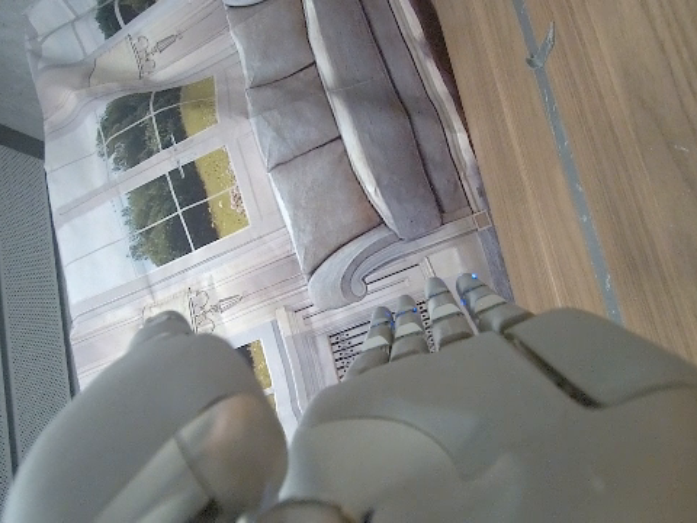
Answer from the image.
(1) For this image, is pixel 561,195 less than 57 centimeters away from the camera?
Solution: Yes.
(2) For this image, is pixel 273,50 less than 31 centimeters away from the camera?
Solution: No.
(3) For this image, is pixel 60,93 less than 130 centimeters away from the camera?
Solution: Yes.
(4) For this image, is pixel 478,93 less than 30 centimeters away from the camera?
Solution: No.
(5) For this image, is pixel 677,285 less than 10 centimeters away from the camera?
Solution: No.
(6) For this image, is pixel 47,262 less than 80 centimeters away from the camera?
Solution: No.
